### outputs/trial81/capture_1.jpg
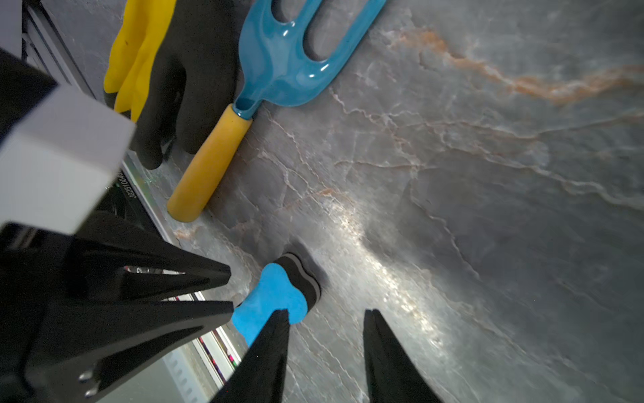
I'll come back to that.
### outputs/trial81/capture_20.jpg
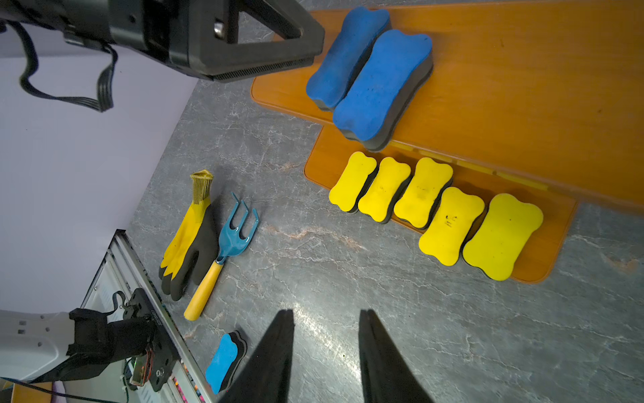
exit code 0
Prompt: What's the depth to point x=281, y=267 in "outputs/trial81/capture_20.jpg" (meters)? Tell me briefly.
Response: About 0.340 m from the camera.

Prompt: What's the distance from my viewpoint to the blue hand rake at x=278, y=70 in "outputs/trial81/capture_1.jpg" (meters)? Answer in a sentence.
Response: The blue hand rake at x=278, y=70 in "outputs/trial81/capture_1.jpg" sits about 0.135 m away.

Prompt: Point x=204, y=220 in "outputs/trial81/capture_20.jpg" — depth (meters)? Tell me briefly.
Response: Roughly 0.401 m from the viewpoint.

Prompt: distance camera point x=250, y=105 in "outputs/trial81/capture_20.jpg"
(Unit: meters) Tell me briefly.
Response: Roughly 0.464 m from the viewpoint.

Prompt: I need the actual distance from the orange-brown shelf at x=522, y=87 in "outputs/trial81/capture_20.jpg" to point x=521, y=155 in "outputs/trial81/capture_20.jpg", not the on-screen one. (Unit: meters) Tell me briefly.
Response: Straight line: 0.037 m.

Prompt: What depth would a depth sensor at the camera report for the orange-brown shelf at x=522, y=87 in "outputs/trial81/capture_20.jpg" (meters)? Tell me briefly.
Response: Depth: 0.124 m.

